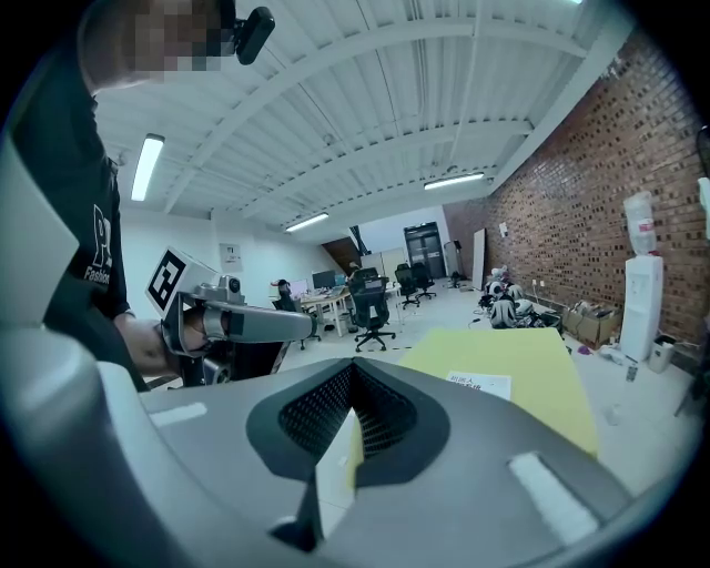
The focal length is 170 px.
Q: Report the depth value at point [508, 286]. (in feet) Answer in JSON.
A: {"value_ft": 8.4}
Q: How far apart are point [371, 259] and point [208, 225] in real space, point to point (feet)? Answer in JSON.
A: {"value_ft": 15.6}
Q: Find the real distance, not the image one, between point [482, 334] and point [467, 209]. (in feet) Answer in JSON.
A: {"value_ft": 19.8}
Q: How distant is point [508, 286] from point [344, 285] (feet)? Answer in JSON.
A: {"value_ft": 10.9}
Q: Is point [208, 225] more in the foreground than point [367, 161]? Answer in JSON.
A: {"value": false}
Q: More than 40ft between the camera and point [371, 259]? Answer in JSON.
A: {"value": false}
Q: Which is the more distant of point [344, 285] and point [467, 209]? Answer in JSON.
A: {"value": "point [467, 209]"}
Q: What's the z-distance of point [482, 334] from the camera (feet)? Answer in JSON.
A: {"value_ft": 2.1}
